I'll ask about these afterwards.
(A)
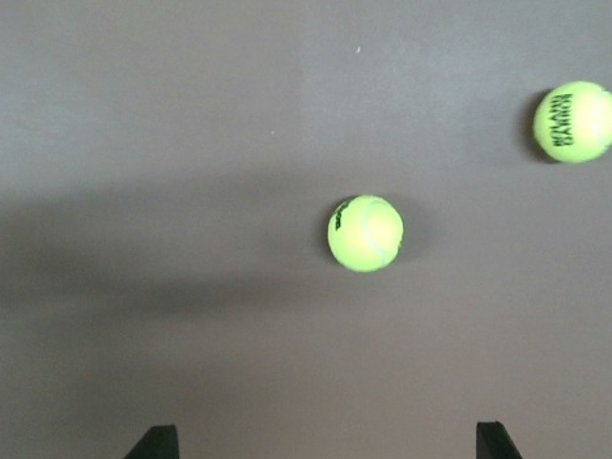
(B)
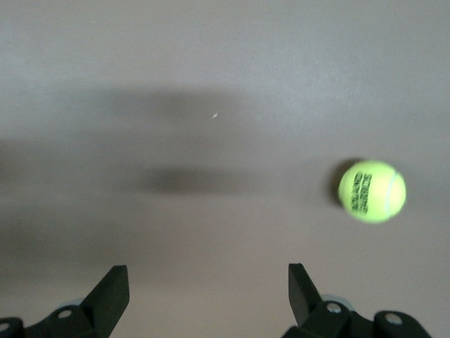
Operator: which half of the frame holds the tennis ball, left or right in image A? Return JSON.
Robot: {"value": "right"}
